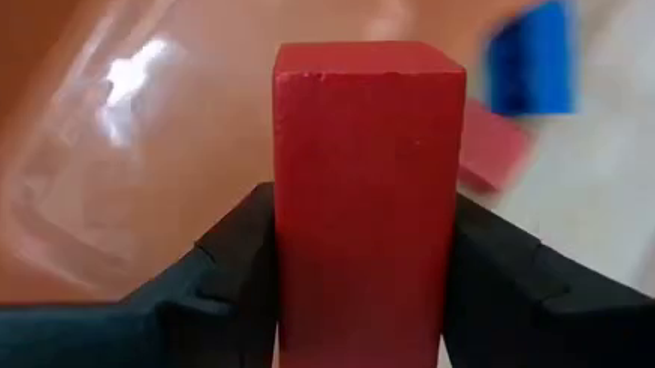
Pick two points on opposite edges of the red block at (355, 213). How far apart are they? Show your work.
Actual size: about 2.8 cm
Edge pixels: (275, 213), (452, 213)
Size in the image = 452 - 275 = 177 px
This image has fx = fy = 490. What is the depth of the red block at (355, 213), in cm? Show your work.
Depth = focal length * actual size / size in the image = 490 * 2.8 / 177 = 7.8 cm
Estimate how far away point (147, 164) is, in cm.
18.6
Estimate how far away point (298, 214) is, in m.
0.08
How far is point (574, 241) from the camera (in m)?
0.24
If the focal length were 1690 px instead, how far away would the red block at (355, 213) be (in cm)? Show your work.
Depth = focal length * actual size / size in the image = 1690 * 2.8 / 177 = 26.7 cm
